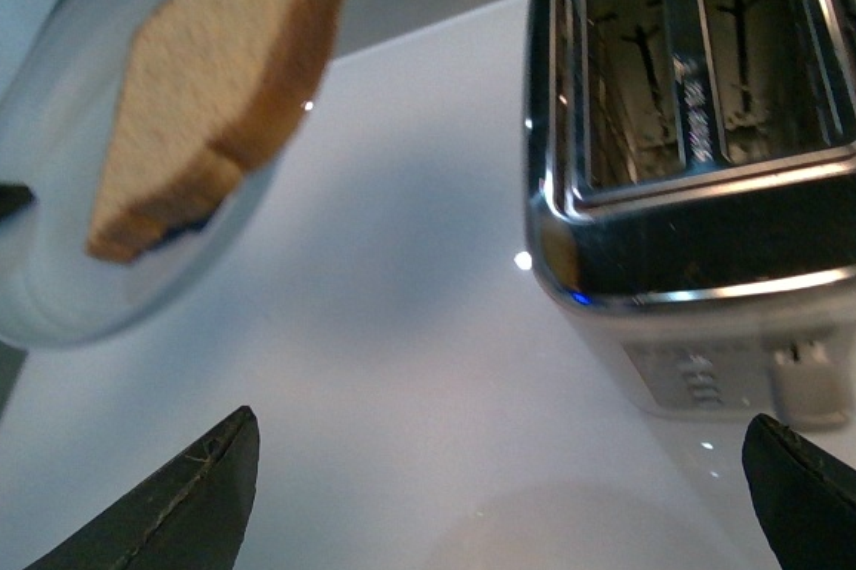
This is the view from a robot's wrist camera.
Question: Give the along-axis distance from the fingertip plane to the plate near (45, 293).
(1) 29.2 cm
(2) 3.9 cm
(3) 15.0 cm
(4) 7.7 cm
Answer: (3) 15.0 cm

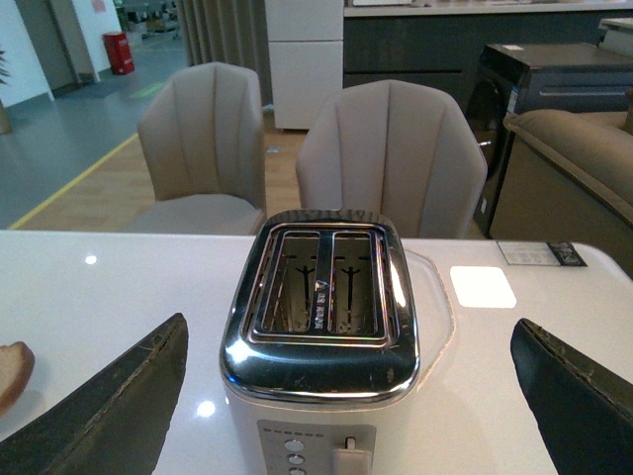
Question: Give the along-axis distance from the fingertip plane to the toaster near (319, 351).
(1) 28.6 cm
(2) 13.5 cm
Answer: (2) 13.5 cm

